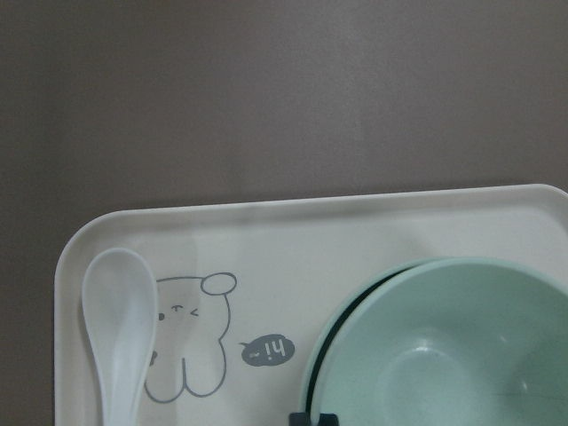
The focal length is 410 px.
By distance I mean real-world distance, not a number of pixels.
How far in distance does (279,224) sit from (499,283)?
11.4 cm

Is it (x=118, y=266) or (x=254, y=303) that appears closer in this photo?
(x=118, y=266)

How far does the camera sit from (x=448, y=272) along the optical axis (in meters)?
0.180

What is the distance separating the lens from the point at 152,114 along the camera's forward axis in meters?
0.240

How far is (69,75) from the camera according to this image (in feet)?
0.781

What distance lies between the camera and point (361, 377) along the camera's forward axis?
198mm

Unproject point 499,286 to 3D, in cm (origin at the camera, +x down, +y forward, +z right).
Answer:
(3.2, 18.4, 9.6)

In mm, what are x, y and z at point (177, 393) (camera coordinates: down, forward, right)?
(91, 211, -55)

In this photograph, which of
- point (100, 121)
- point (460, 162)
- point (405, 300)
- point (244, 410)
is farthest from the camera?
point (460, 162)

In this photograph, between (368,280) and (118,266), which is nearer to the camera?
(118,266)

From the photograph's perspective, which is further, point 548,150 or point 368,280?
point 548,150

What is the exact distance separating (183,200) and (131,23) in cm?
11.4

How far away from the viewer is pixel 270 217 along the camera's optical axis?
23.4 centimetres

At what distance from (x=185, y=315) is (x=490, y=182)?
202 mm

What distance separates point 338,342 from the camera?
0.589 feet

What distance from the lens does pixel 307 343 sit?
22.4cm

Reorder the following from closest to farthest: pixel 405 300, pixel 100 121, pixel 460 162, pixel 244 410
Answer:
pixel 405 300, pixel 244 410, pixel 100 121, pixel 460 162

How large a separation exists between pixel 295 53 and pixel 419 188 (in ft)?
0.376

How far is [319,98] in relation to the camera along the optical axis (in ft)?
0.842

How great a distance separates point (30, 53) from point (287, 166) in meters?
0.162

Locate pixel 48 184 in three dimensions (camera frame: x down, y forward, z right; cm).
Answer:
(-1.7, 22.5, -12.9)

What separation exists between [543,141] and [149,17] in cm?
26.5

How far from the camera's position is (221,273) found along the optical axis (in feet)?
0.740
